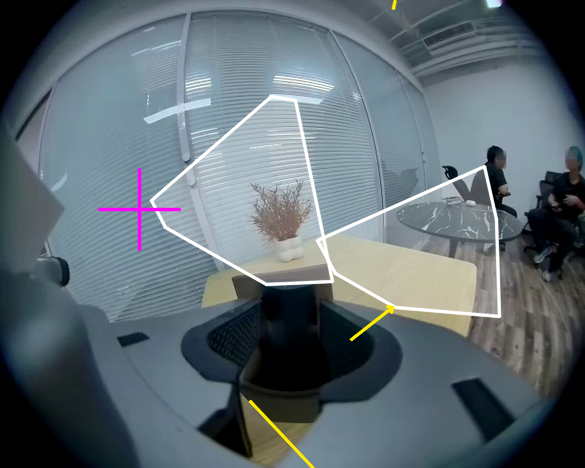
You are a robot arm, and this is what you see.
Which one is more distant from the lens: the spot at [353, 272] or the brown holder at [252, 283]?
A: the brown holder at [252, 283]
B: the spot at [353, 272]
B
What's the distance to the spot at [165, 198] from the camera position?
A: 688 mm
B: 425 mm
B
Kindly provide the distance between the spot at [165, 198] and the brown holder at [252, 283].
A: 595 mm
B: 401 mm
A
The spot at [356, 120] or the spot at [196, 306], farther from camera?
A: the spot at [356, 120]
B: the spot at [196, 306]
A
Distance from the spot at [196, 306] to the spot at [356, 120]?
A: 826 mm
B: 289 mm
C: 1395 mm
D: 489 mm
C
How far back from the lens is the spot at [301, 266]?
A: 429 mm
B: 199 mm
A
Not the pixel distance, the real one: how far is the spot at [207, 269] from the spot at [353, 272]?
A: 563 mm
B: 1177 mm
A
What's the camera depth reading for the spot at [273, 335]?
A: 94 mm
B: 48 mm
A
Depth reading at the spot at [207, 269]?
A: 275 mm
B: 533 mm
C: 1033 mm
B
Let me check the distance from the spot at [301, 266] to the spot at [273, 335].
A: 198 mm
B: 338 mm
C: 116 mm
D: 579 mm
B
